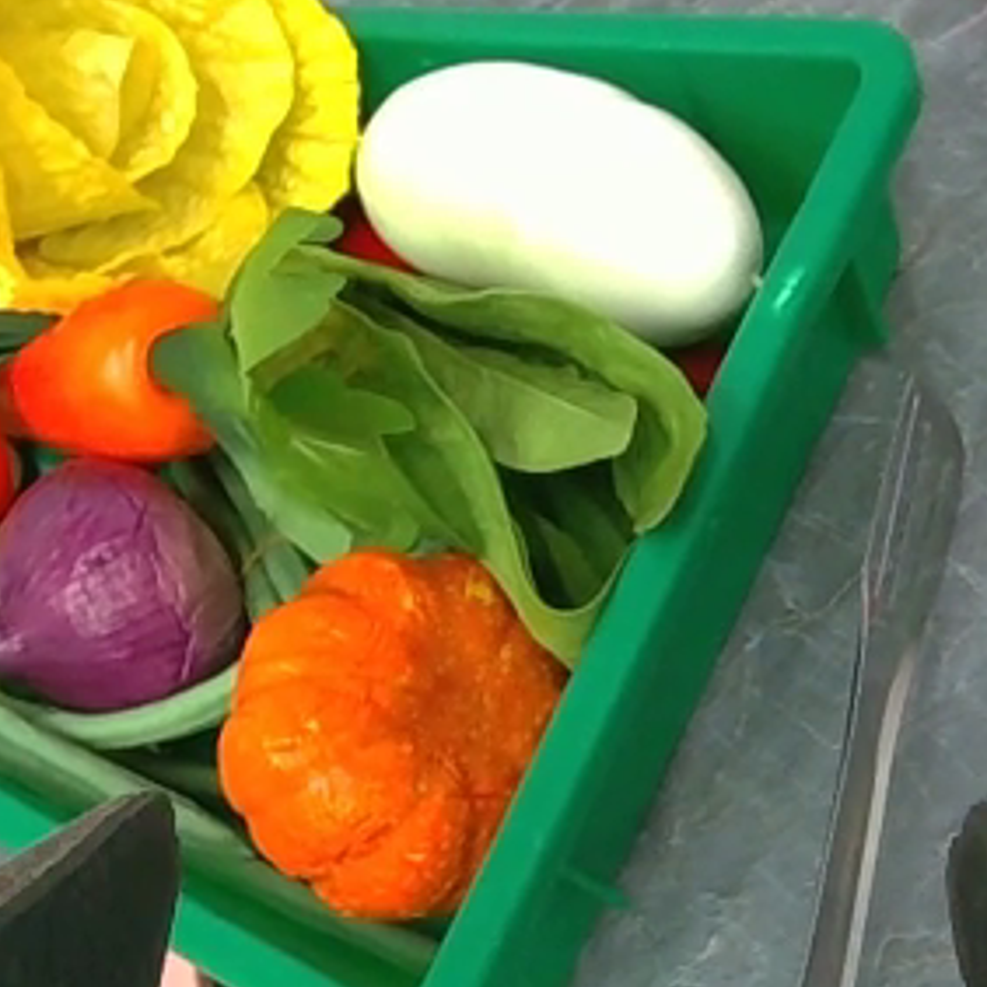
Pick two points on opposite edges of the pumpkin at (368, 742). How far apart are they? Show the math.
Actual span ≈ 7.6 cm
Opposite edges: (304, 883), (457, 553)
Span in the image = √((457 - 304)² + (883 - 553)²) = 364 px
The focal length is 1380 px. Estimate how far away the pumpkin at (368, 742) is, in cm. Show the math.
Distance = focal length · actual span / span in the image = 1380 · 7.6 / 364 = 28.8 cm
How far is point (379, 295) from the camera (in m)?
0.313
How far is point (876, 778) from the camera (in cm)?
30.1
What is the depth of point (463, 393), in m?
0.299
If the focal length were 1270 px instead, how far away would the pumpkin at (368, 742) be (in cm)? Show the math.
Distance = focal length · actual span / span in the image = 1270 · 7.6 / 364 = 26.5 cm
